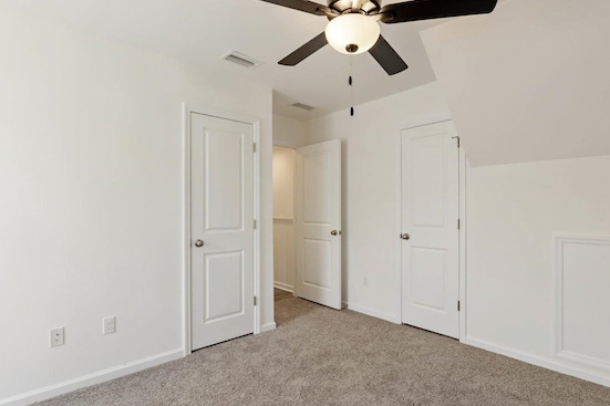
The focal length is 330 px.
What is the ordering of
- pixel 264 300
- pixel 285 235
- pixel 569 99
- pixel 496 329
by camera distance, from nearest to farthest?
pixel 569 99 < pixel 496 329 < pixel 264 300 < pixel 285 235

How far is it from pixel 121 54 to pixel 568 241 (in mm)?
3614

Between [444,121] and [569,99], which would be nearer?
[569,99]

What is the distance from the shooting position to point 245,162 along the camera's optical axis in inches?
125

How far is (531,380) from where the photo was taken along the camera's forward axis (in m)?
2.23

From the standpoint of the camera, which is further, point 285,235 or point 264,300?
point 285,235

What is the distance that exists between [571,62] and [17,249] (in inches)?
143

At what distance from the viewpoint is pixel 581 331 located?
7.45ft

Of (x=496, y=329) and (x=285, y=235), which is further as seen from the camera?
(x=285, y=235)

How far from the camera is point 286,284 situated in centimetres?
496

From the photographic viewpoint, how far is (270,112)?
3.38 meters

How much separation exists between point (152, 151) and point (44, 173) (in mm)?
684

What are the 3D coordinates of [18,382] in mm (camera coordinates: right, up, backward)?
(-1766, -1111, -2123)

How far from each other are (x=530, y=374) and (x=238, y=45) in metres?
3.27

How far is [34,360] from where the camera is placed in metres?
2.18

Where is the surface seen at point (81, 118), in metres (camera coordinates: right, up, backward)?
(-1.54, 0.58, -2.36)

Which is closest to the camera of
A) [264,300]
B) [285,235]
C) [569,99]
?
[569,99]

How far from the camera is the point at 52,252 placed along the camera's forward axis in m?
2.25

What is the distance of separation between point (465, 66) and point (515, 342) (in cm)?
222

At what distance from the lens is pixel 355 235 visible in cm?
391

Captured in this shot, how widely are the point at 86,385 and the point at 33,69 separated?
6.96 feet

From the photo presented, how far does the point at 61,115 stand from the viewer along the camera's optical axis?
2.29 meters

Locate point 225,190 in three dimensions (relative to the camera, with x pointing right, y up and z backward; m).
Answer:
(-0.72, 0.11, -3.04)
